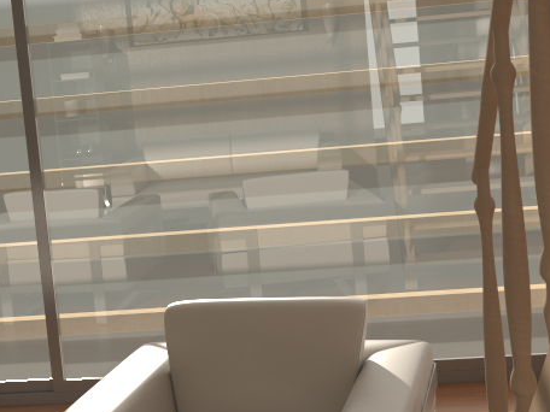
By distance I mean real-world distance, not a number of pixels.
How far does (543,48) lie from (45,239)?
308 centimetres

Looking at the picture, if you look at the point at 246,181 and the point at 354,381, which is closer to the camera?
the point at 354,381

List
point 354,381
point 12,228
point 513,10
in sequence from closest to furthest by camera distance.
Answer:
point 354,381 < point 513,10 < point 12,228

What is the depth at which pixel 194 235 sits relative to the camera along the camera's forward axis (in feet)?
14.6

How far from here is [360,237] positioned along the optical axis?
4.41 metres

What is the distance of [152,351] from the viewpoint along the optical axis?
319 centimetres

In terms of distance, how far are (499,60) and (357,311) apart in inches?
39.0

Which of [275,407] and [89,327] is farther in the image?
[89,327]

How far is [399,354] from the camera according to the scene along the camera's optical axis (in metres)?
2.98

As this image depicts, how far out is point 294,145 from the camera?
4.36 metres

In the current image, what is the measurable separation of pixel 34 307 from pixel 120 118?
90 centimetres

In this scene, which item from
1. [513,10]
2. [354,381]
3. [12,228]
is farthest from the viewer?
[12,228]

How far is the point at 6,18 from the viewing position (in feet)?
14.3

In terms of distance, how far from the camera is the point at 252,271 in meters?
4.45

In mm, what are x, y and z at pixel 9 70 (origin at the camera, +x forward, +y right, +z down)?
(4388, -1110, -566)

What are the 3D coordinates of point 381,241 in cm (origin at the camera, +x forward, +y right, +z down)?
(440, 43, 14)

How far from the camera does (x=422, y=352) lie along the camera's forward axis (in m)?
3.00

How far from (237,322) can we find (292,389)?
24 cm

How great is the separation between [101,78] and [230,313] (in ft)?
5.49

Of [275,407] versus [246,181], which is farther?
[246,181]

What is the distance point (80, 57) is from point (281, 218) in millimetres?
1063

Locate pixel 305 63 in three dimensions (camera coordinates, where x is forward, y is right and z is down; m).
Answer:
(4.30, 0.12, -0.58)

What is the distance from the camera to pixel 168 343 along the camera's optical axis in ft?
9.99
